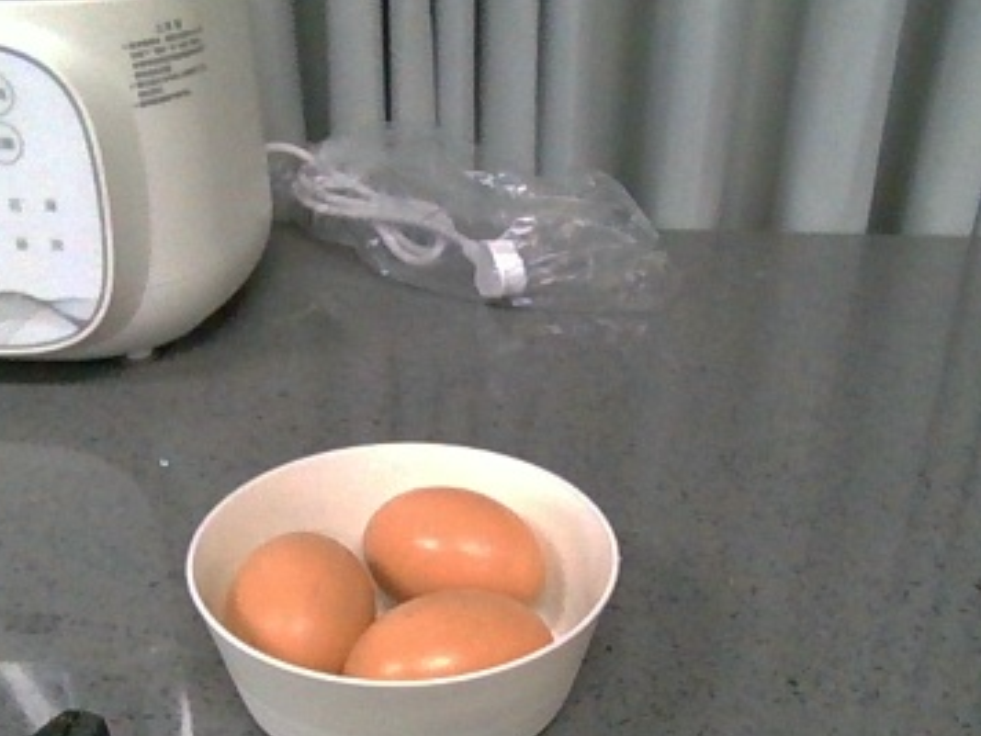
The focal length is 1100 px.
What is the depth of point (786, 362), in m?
0.532
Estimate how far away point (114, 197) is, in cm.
45.2
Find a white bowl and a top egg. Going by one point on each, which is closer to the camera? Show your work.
White bowl: at (356, 729), depth ≈ 27.1 cm
Top egg: at (431, 538), depth ≈ 32.3 cm
Comparison: 27.1 < 32.3
Closer: white bowl
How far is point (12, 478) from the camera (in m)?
0.431
